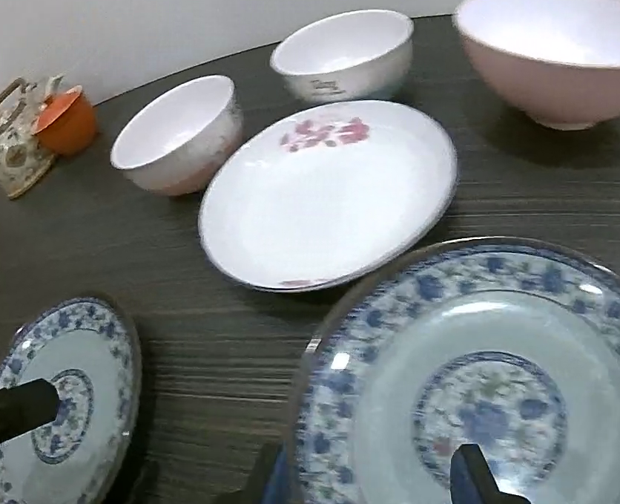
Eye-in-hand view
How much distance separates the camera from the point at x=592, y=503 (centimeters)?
15
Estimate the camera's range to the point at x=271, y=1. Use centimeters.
50
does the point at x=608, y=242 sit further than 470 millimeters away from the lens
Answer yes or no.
No
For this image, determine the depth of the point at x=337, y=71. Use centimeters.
32
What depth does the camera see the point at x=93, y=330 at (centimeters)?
32
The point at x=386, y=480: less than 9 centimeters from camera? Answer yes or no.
No
